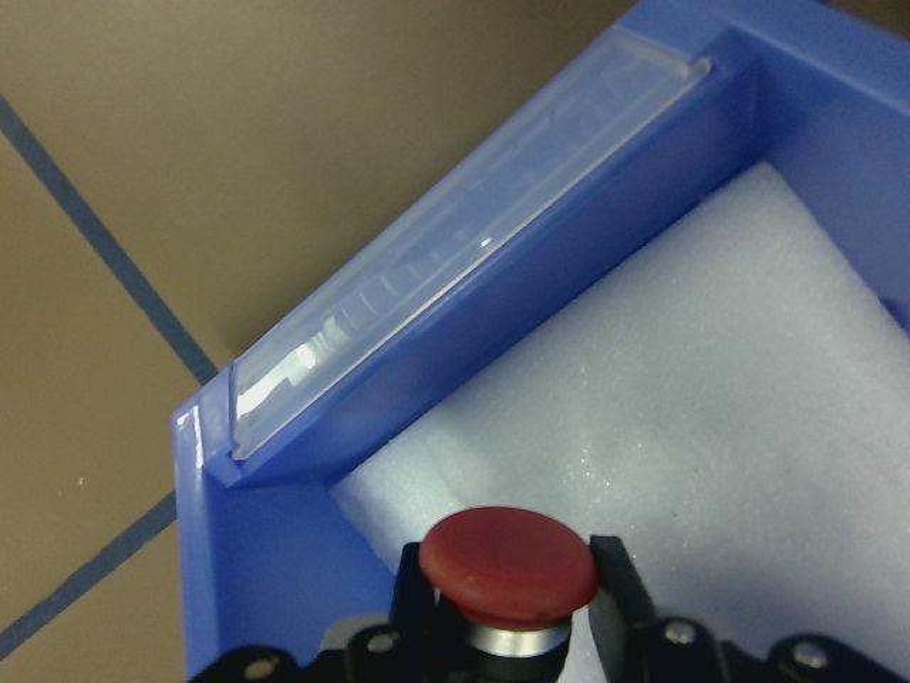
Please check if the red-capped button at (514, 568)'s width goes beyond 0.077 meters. No
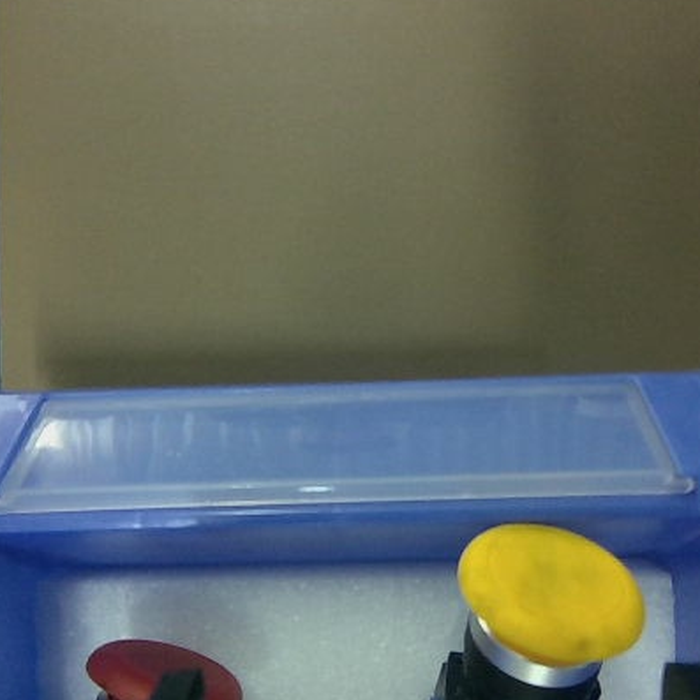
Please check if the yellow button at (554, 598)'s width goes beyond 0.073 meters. No
